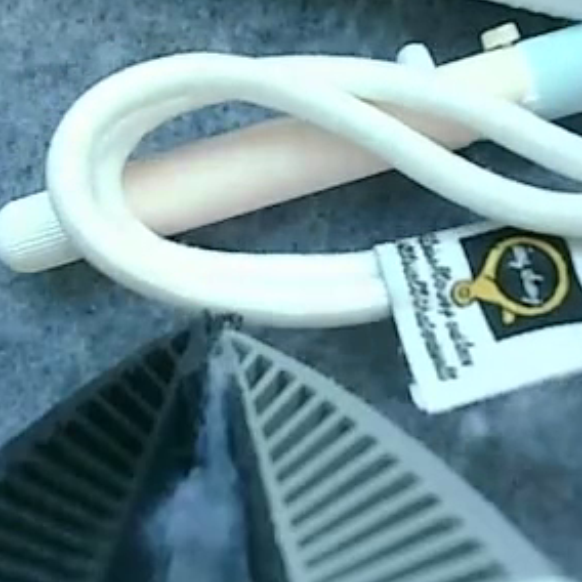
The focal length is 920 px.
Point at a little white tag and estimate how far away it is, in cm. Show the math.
Location: (501, 308)
Edge pixels: (493, 227), (533, 382)
Size in pixels = √((533 − 493)² + (382 − 227)²) = 160 px
Actual size ≈ 2.1 cm
Depth = focal length × actual size / size in pixels = 920 × 2.1 / 160 = 12.1 cm
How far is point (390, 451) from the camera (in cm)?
9.4
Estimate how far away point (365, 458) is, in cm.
9.3
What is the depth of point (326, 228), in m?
0.134
